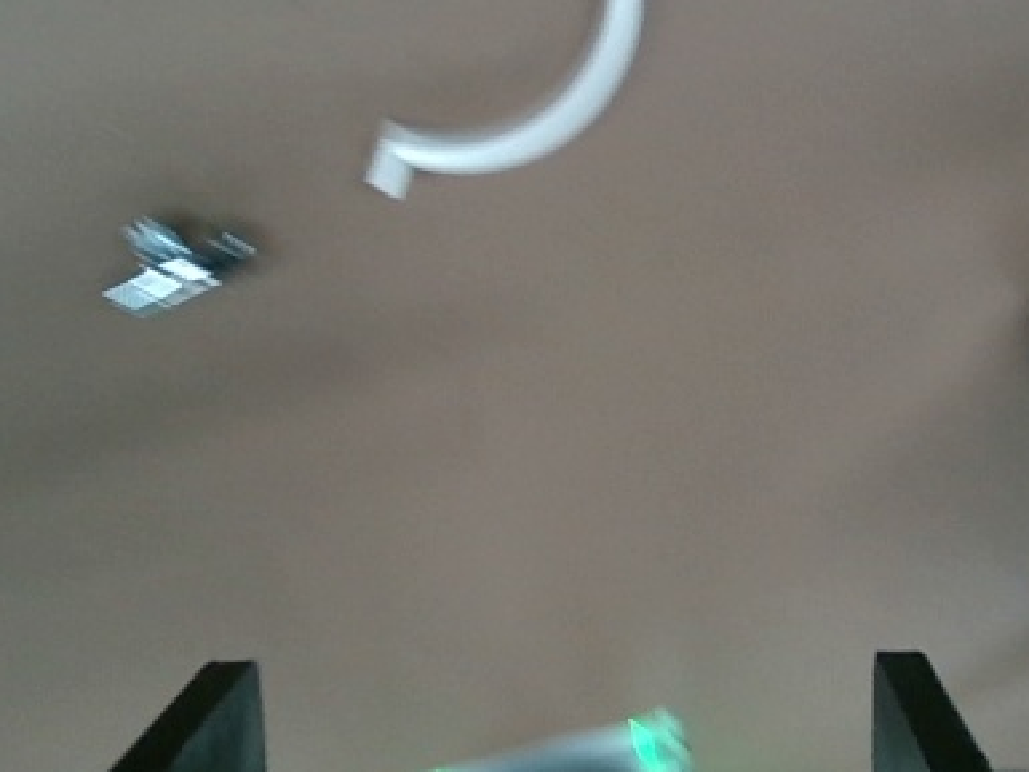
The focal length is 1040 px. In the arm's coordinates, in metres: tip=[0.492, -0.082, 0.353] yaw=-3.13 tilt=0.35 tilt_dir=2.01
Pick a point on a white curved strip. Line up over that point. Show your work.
White curved strip: at (503, 145)
Going straight down, the gripper lands at: (503, 139)
Gap right in the image ≈ 0.000 m
Gap up in the image ≈ -0.003 m
Image right, in the arm's axes = (cos(yaw), sin(yaw)) = (cos(-3.13), sin(-3.13)) = (-1.000, -0.012)
Image up, in the arm's axes = (-sin(yaw), cos(yaw)) = (0.012, -1.000)
Move = gap right × image right + gap up × image up = 0.000 × (-1.000, -0.012) + (-0.003) × (0.012, -1.000) = (0.000, 0.003) m
New position = tip + move = (0.492, -0.082) + (0.000, 0.003) = (0.492, -0.079) m
Distance to move = √(0.000² + 0.003²) = 0.003 m
Already lined up (within 0.02 m)? 0.003 < 0.02, so yes
